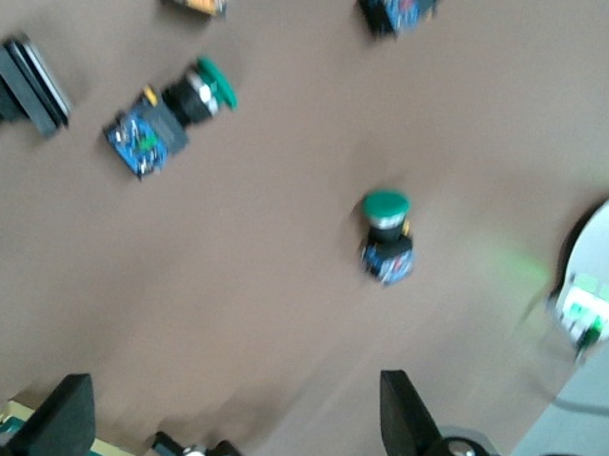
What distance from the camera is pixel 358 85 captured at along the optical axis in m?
0.369

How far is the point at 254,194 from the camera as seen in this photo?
360 millimetres

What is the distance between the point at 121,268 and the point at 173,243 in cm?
3.9

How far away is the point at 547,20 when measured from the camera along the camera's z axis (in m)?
0.444

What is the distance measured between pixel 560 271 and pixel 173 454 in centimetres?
49.3

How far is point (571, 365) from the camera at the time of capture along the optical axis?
0.737 meters

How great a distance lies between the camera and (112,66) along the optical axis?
27.6 cm

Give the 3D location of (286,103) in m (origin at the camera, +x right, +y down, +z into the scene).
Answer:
(-0.013, -0.089, 0.344)

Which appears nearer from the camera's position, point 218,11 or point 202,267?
point 218,11

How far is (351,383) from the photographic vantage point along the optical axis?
1.655ft

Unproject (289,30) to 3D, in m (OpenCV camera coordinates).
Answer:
(-0.010, -0.134, 0.324)

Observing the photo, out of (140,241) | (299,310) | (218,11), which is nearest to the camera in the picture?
(218,11)

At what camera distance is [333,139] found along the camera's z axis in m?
0.376

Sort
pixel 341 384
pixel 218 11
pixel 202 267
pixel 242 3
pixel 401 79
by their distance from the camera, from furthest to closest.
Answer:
pixel 341 384 > pixel 401 79 > pixel 202 267 > pixel 242 3 > pixel 218 11

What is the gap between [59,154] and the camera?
28.0 centimetres

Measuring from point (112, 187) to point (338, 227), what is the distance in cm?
18.9

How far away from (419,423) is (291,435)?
1.320ft

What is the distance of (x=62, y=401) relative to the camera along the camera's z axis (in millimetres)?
127

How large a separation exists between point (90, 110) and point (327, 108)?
0.168 meters

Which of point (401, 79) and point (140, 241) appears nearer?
point (140, 241)

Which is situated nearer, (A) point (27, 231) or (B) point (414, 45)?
(A) point (27, 231)

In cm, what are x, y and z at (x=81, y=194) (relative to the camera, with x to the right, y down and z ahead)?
(-14.0, -2.1, 29.6)

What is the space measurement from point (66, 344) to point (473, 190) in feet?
1.249
